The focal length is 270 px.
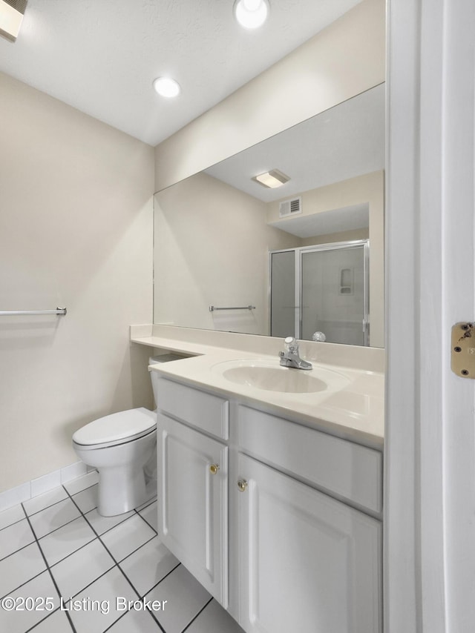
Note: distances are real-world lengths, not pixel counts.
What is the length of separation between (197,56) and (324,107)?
68 cm

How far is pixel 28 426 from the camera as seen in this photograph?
60.5 inches

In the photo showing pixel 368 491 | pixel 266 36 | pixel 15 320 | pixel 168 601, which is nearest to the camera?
pixel 368 491

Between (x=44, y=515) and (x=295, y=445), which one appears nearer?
(x=295, y=445)

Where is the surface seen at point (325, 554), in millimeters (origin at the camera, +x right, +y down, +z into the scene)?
(210, 569, 650)

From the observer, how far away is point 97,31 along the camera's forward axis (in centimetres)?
121

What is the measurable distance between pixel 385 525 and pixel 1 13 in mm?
2102

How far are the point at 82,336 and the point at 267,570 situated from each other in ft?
5.13

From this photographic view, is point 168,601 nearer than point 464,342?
No

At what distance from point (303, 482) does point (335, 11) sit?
1.74m

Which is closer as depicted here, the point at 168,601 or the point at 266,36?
the point at 168,601

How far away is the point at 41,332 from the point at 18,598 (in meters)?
1.16

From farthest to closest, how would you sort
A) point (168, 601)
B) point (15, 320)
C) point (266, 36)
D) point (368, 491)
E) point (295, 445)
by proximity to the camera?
1. point (15, 320)
2. point (266, 36)
3. point (168, 601)
4. point (295, 445)
5. point (368, 491)

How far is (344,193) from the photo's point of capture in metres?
1.18

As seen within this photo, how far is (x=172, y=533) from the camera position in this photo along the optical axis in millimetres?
1057

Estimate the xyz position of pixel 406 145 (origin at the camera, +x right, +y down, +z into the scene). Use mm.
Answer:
(254, -257, 409)

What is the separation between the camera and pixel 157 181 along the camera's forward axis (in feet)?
6.81

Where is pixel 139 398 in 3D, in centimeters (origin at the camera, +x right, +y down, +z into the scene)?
(-73, 62, 204)

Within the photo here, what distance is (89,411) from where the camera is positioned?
178cm

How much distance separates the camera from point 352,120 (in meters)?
1.16

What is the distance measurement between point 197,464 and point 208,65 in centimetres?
183

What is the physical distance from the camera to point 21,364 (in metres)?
1.51

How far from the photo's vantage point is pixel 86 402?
176cm
